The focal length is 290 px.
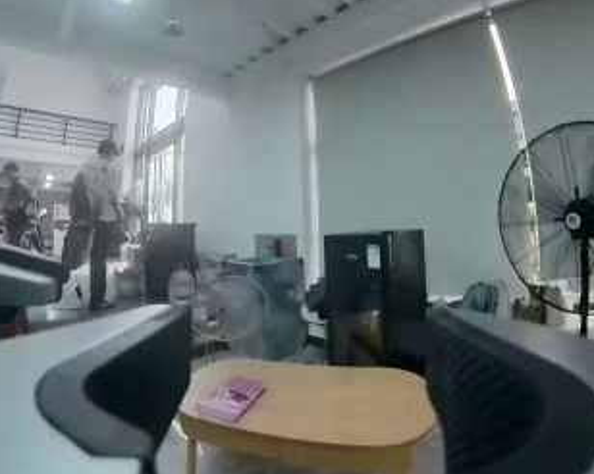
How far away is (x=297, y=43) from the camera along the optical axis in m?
2.394

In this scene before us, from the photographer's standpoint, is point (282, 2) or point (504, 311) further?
point (282, 2)

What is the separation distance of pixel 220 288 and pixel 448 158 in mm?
2154

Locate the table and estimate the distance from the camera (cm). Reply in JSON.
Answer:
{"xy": [323, 407], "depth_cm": 104.6}

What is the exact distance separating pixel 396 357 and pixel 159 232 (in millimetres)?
2735

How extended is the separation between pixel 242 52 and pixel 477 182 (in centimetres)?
262.1

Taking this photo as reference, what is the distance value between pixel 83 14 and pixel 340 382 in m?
3.213

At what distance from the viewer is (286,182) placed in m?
2.745

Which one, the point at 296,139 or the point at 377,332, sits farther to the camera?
the point at 296,139

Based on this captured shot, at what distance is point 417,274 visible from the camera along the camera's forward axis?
1488 mm

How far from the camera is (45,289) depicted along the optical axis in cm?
22.3

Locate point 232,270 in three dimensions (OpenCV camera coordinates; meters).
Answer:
(-0.544, 0.294, 2.483)

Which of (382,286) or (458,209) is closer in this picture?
(382,286)

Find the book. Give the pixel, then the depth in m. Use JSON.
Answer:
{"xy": [230, 399], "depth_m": 1.067}

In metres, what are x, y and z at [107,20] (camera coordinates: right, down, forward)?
(-1.735, -1.814, 1.827)

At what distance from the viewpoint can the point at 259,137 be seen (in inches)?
117.31

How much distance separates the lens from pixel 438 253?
2076mm

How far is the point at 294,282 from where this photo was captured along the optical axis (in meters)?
2.545

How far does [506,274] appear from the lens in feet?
5.819
